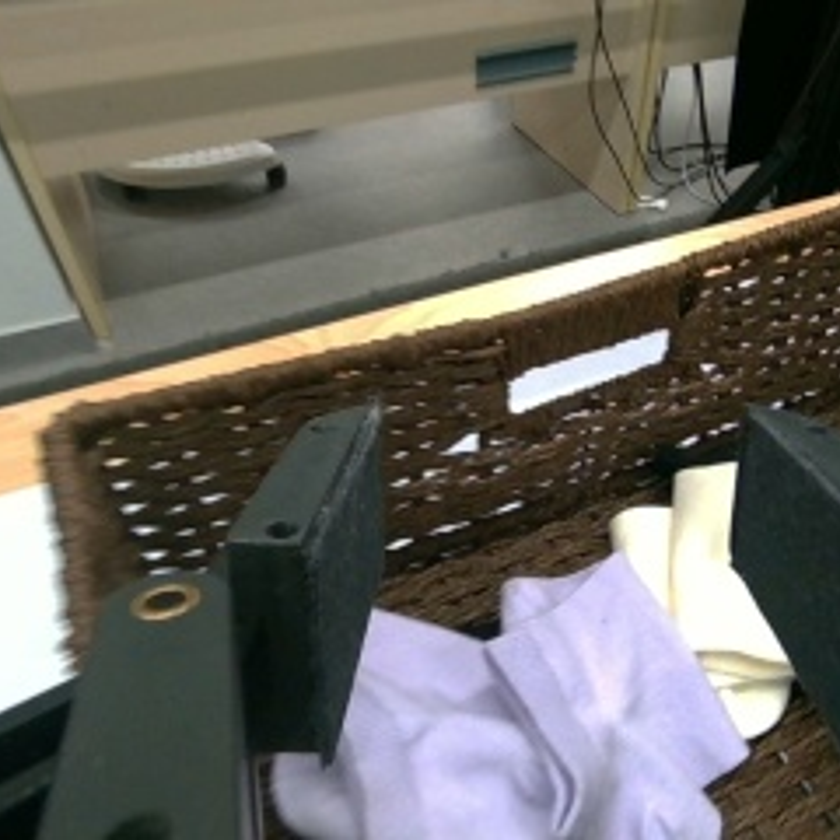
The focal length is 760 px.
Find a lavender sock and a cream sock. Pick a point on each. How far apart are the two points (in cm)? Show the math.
Lavender sock: at (561, 698), depth ~ 23.8 cm
Cream sock: at (708, 579), depth ~ 29.3 cm
Offset in the image plane ~ 6.8 cm
Depth offset = 29.3 - 23.8 = 5.5 cm
Distance = sqrt(offset in the image plane**2 + depth offset**2) = sqrt(6.8**2 + 5.5**2) = 8.7 cm
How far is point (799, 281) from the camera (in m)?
0.33
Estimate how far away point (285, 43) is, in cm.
127.8
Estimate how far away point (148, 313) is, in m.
1.52
